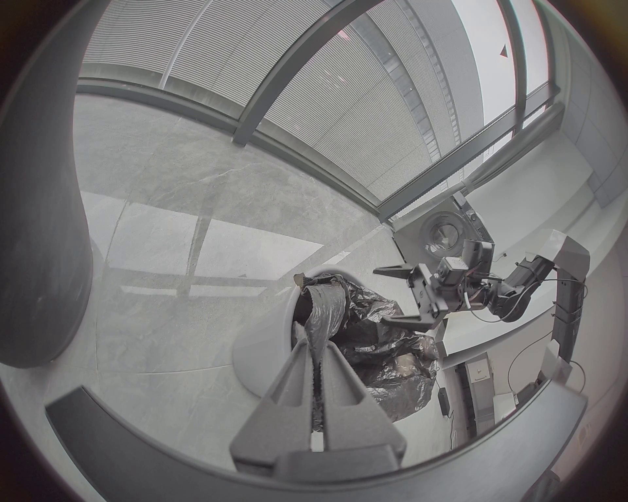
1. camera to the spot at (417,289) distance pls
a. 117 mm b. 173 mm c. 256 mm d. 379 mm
c
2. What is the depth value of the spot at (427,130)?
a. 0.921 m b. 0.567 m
a
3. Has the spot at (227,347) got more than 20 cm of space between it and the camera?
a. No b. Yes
b
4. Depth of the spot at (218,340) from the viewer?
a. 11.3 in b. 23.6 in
a
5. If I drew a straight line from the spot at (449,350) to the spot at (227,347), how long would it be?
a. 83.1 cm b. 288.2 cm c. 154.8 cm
c
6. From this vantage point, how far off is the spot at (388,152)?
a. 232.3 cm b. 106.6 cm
b
